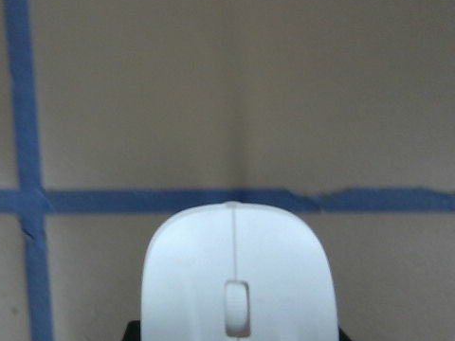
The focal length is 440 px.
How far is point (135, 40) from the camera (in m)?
0.169
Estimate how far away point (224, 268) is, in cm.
12.8
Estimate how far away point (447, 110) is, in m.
0.169
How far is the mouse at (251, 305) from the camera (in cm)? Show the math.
True size ≈ 5.7 cm
Edge pixels: (141, 305), (335, 305)
Size in the image = 335 - 141 = 194 px
Depth = focal length · true size / size in the image = 440 · 5.7 / 194 = 12.9 cm
